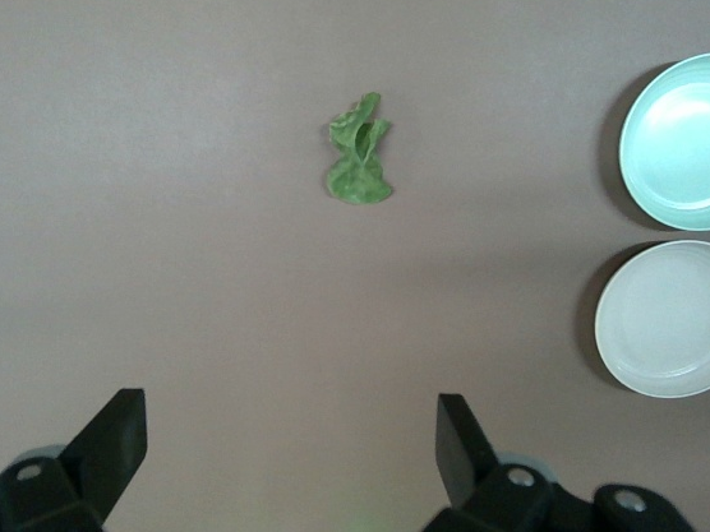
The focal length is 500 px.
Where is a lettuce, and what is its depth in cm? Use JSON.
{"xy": [356, 156], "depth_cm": 54.6}
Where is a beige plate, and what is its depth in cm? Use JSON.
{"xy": [667, 318], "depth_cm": 60.7}
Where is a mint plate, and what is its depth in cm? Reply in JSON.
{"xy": [677, 140], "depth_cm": 56.7}
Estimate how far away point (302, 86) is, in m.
0.57
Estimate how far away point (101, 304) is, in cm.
62.0
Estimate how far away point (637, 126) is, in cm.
56.1
